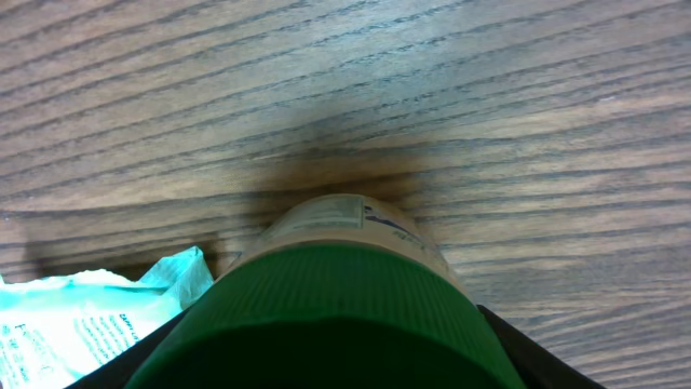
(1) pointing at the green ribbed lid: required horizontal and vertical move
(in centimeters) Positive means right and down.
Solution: (-0.2, -3.1)
